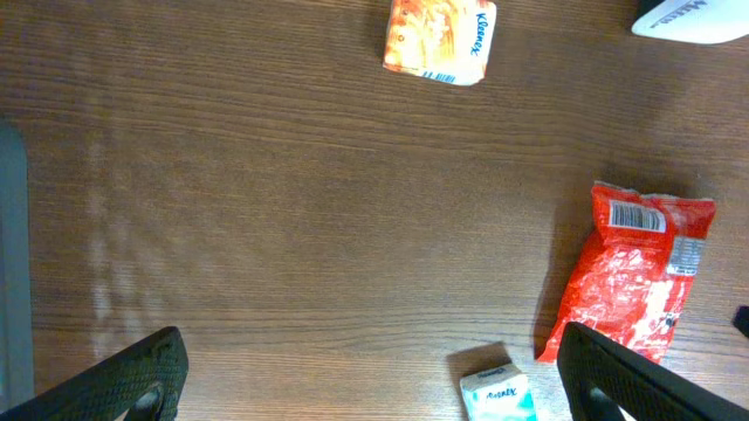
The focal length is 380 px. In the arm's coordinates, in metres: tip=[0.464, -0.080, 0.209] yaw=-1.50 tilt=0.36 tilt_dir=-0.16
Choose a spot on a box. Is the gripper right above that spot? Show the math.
Box: at (440, 29)
Where the gripper would land: (351, 223)
Offset right in the picture ≈ 0.061 m
Offset up in the picture ≈ 0.143 m
Picture right, in the arm's axes = (cos(yaw), sin(yaw)) = (cos(-1.50), sin(-1.50)) = (0.071, -0.997)
Picture up, in the arm's axes = (-sin(yaw), cos(yaw)) = (0.997, 0.071)
Move = offset right * picture right + offset up * picture up = 0.061 * (0.071, -0.997) + 0.143 * (0.997, 0.071) = (0.147, -0.051) m
Target = tip + move = (0.464, -0.080) + (0.147, -0.051) = (0.611, -0.131) m
Length of the move = sqrt(0.147^2 + (-0.051)^2) = 0.156 m
Lined up (within 0.02 m)? 0.156 >= 0.02, so no
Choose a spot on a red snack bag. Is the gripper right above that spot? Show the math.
Red snack bag: at (636, 270)
Where the gripper would land: (351, 223)
Offset right in the picture ≈ 0.224 m
Offset up in the picture ≈ -0.033 m
Picture right, in the arm's axes = (cos(yaw), sin(yaw)) = (cos(-1.50), sin(-1.50)) = (0.071, -0.997)
Picture up, in the arm's axes = (-sin(yaw), cos(yaw)) = (0.997, 0.071)
Move = offset right * picture right + offset up * picture up = 0.224 * (0.071, -0.997) + (-0.033) * (0.997, 0.071) = (-0.017, -0.226) m
Target = tip + move = (0.464, -0.080) + (-0.017, -0.226) = (0.447, -0.306) m
Length of the move = sqrt((-0.017)^2 + (-0.226)^2) = 0.227 m
Lined up (within 0.02 m)? 0.227 >= 0.02, so no
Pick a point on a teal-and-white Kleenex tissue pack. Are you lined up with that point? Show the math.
Teal-and-white Kleenex tissue pack: at (495, 390)
Where the gripper would land: (351, 223)
Offset right in the picture ≈ 0.119 m
Offset up in the picture ≈ -0.136 m
Picture right, in the arm's axes = (cos(yaw), sin(yaw)) = (cos(-1.50), sin(-1.50)) = (0.071, -0.997)
Picture up, in the arm's axes = (-sin(yaw), cos(yaw)) = (0.997, 0.071)
Move = offset right * picture right + offset up * picture up = 0.119 * (0.071, -0.997) + (-0.136) * (0.997, 0.071) = (-0.127, -0.128) m
Target = tip + move = (0.464, -0.080) + (-0.127, -0.128) = (0.337, -0.208) m
Length of the move = sqrt((-0.127)^2 + (-0.128)^2) = 0.180 m
Lined up (within 0.02 m)? 0.180 >= 0.02, so no
